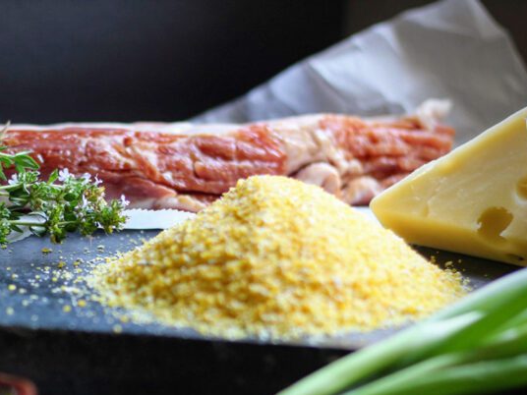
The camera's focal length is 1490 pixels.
Based on the photo, the length of the pile of cornmeal is estimated at 116 millimeters.
